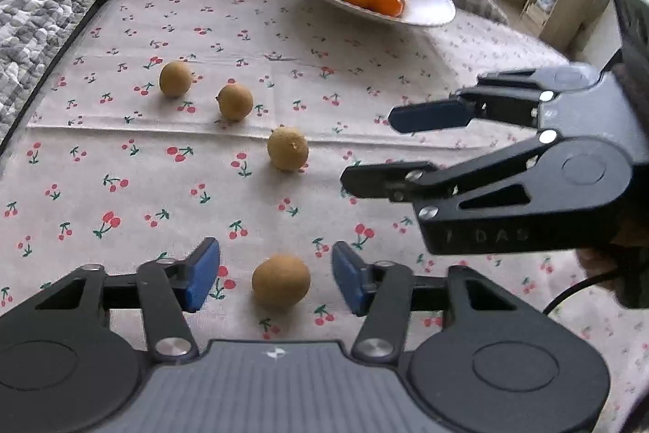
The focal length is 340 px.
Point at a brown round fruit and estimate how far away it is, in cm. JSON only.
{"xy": [281, 282], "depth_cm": 15.5}
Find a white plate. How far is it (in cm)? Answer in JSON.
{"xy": [429, 7], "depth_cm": 36.1}
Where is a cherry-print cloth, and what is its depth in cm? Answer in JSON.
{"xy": [120, 175], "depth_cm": 20.4}
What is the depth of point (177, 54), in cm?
28.6
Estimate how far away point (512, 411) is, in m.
0.035
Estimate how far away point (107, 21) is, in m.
0.310
